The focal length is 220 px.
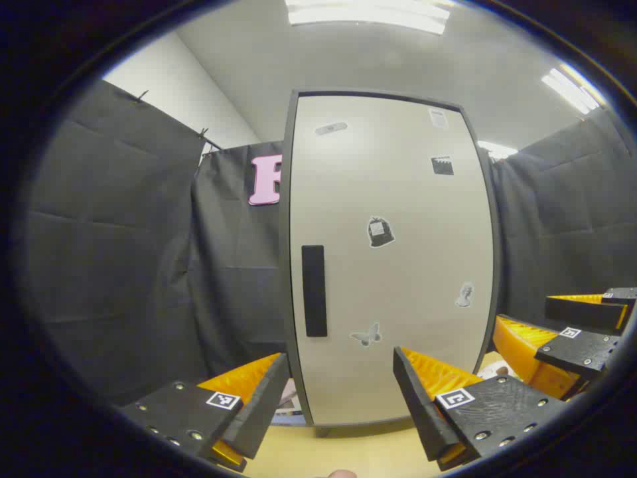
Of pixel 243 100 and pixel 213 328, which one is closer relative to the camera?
pixel 213 328

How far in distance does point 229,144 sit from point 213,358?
230.4cm

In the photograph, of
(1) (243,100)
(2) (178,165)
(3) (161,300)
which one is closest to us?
(3) (161,300)

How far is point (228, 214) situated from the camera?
1072 millimetres

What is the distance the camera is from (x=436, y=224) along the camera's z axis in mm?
339

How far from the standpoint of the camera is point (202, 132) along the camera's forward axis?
1.11 meters

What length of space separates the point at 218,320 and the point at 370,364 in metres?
0.92

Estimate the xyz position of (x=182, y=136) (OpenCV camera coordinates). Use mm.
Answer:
(-819, -680, 923)

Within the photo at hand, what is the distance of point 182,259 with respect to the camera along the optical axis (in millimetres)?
913

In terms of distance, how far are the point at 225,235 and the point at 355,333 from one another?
923 mm

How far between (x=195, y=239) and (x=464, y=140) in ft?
4.03

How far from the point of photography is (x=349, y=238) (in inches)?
13.68

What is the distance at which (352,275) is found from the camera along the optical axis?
0.34 m

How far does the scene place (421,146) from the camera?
35.6 centimetres

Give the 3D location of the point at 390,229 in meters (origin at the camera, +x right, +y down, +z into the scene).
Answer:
(0.122, -0.019, 0.344)

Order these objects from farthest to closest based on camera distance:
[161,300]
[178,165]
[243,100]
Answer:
[243,100], [178,165], [161,300]

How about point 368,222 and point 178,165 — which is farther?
point 178,165

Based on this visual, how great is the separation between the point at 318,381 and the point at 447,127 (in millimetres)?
681

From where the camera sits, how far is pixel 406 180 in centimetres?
35.0

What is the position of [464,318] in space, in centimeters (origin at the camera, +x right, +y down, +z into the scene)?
(28.4, 18.1, 31.9)

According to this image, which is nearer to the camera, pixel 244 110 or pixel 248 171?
pixel 248 171

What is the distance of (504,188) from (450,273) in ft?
3.54

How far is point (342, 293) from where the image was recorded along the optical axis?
0.34m
